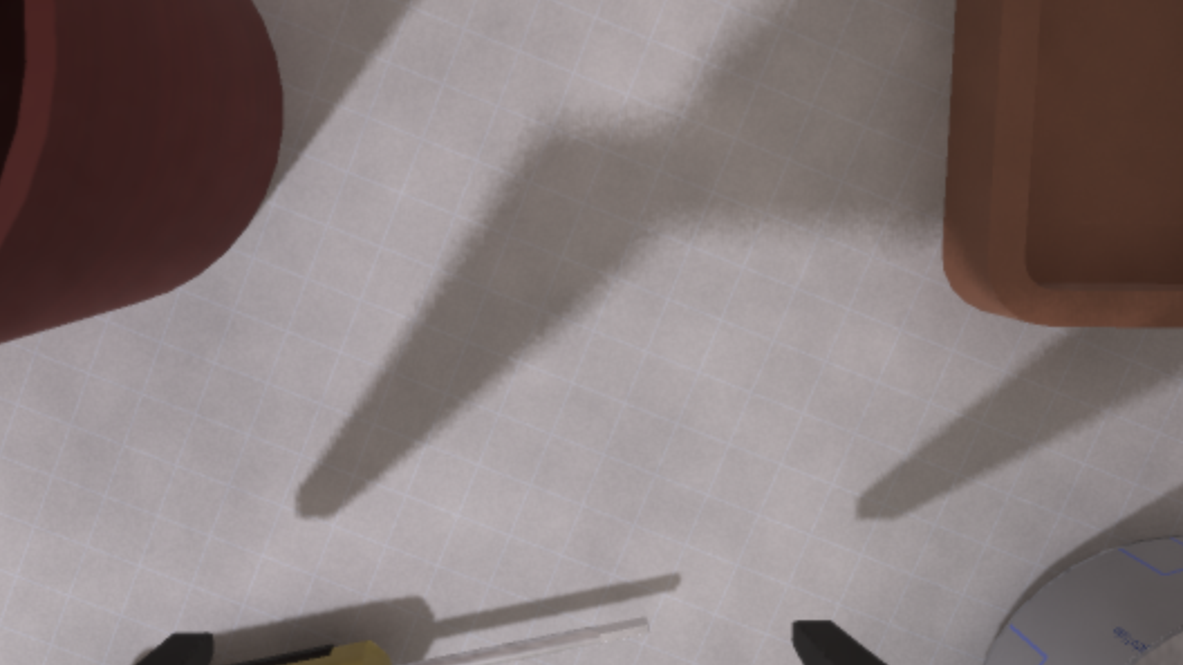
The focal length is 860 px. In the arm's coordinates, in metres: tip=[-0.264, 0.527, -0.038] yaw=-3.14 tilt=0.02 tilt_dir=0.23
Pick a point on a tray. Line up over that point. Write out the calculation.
Tray: pixel (1098, 45)
Where the gripper would land: (505, 580)
Error right in the picture ≈ 0.114 m
Error up in the picture ≈ 0.108 m
Picture right, in the arm's axes = (cos(yaw), sin(yaw)) = (cos(-3.14), sin(-3.14)) = (-1.000, -0.002)
Picture up, in the arm's axes = (-sin(yaw), cos(yaw)) = (0.002, -1.000)
Move = error right * picture right + error up * picture up = 0.114 * (-1.000, -0.002) + 0.108 * (0.002, -1.000) = (-0.114, -0.108) m
New position = tip + move = (-0.264, 0.527) + (-0.114, -0.108) = (-0.378, 0.419) m
Distance to move = sqrt((-0.114)^2 + (-0.108)^2) = 0.157 m
Lined up already (within 0.02 m)? 0.157 >= 0.02, so no
